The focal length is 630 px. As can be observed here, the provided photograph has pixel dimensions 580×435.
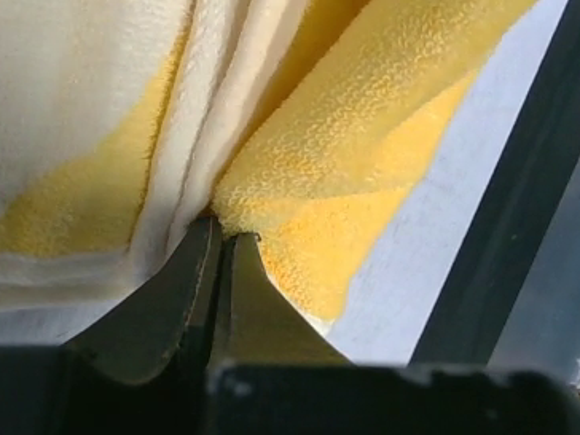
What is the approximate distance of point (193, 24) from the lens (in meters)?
0.133

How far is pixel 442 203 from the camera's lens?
0.284m

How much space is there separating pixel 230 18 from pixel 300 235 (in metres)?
0.057

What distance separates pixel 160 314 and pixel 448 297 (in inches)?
10.42

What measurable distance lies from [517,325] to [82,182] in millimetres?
403

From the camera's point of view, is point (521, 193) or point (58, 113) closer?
point (58, 113)

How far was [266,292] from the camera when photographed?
0.101 meters

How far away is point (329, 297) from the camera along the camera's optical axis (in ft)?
0.575

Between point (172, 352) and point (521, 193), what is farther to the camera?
point (521, 193)

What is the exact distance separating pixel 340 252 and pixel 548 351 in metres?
0.490

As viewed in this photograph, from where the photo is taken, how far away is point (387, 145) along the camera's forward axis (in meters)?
0.155

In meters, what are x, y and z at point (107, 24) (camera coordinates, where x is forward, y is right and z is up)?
(0.118, -0.036, 0.038)

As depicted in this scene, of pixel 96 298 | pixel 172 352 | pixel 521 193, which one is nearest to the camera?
pixel 172 352

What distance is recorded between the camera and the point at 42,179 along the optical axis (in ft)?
0.401

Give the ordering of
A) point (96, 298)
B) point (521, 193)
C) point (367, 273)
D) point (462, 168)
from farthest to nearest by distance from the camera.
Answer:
point (521, 193), point (462, 168), point (367, 273), point (96, 298)

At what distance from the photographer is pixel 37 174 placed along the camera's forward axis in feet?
0.396

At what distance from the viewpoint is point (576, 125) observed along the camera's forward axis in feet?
1.296

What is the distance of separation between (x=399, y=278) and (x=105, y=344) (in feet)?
0.698

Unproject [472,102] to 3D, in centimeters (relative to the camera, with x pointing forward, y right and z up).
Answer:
(26.8, 7.7, 4.9)

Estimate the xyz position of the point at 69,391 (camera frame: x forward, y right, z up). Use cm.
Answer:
(3.8, -1.3, -1.0)

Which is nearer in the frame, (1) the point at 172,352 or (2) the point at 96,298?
(1) the point at 172,352

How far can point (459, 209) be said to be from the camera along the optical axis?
302 mm

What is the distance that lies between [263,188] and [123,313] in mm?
59
